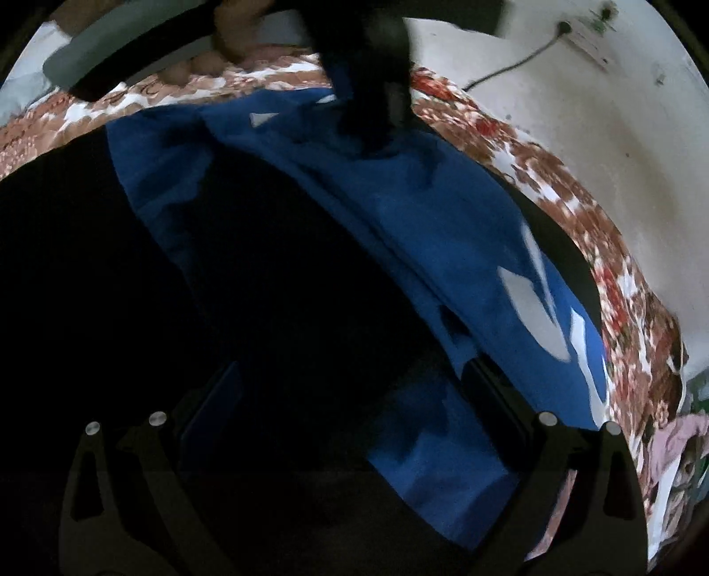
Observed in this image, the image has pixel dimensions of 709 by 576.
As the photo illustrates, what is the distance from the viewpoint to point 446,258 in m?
0.149

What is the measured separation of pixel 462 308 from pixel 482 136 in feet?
1.878

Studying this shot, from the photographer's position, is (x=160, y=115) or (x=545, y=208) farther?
(x=545, y=208)

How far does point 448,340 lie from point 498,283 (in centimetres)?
4.5

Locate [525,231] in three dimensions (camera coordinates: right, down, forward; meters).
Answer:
(0.122, -0.039, 0.164)

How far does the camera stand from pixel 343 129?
0.589 feet

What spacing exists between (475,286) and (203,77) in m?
0.491

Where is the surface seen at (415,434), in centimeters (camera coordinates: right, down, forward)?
(3.3, 8.0, 12.8)

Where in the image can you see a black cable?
(509, 66)

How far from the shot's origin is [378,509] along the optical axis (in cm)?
9.9

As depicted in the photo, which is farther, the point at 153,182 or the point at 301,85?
the point at 301,85

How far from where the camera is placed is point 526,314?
0.135 metres

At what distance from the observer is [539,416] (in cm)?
6.2

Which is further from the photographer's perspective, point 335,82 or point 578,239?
point 578,239

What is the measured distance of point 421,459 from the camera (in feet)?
0.397

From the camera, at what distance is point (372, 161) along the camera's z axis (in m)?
0.182

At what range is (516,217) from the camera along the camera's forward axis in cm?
16.6

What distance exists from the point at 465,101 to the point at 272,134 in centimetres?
62.4
